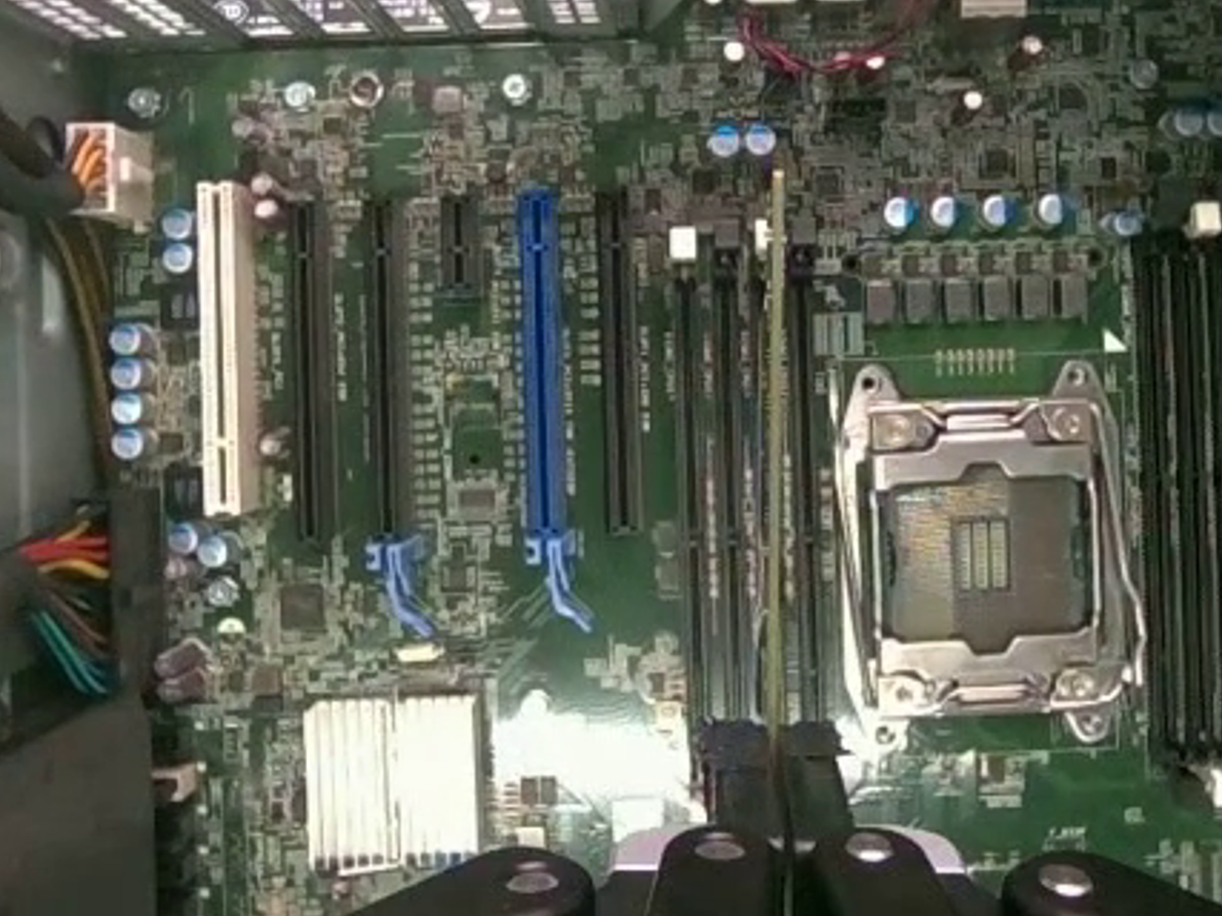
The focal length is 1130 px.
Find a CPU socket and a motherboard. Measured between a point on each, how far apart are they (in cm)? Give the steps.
CPU socket: at (988, 585), depth: about 30.0 cm
Motherboard: at (619, 396), depth: about 30.0 cm
Difference in the image plane: about 11.0 cm
Depth difference = 30.0 - 30.0 = 0.0 cm
Distance = sqrt(difference in the image plane^2 + depth difference^2) = sqrt(11.0^2 + 0.0^2) = 11.0 cm
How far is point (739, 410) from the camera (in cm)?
30.1
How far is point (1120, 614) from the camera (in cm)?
30.1
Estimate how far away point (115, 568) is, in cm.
27.5
